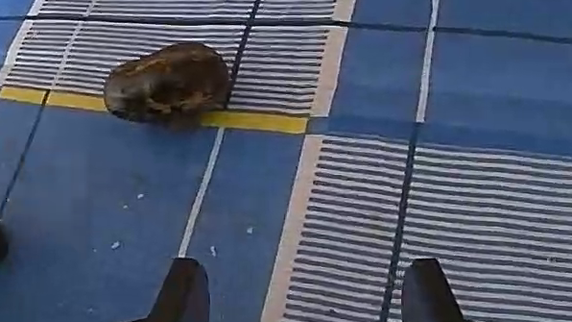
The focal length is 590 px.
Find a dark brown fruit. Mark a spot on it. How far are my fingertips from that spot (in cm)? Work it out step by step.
Where the fingertips would meet: pixel (309, 278), depth ≈ 12.9 cm
Dark brown fruit: pixel (175, 84), depth ≈ 20.8 cm
Forward = object depth - fingertip depth = 20.8 - 12.9 = 7.9 cm
Right of the fingertips ≈ -4.7 cm
Down from the fingertips ≈ -4.8 cm
Total distance = sqrt(forward^2 + right^2 + down^2) = sqrt(7.9^2 + (-4.7)^2 + (-4.8)^2) = 10.4 cm
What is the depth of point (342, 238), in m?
0.198
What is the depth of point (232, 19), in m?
0.260
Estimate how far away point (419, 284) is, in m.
0.107
